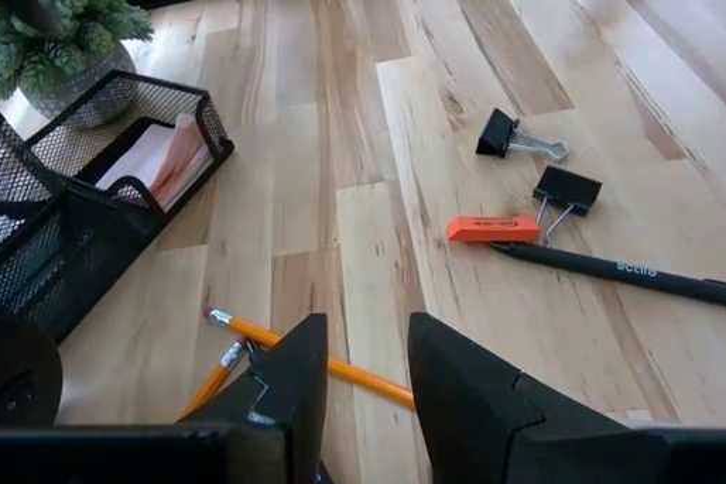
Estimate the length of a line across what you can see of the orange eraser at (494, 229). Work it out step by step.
True size ≈ 4.9 cm
Edge pixels: (448, 229), (538, 229)
Apparent size = 538 − 448 = 90 px
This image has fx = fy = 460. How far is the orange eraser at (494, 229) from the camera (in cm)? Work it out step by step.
Distance = focal length × true size ÷ apparent size = 460 × 4.9 ÷ 90 = 25.0 cm
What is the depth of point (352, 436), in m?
0.222
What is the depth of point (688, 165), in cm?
27.7
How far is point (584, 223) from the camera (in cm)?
26.7
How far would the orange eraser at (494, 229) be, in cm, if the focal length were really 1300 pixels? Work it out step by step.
Distance = focal length × true size ÷ apparent size = 1300 × 4.9 ÷ 90 = 70.8 cm
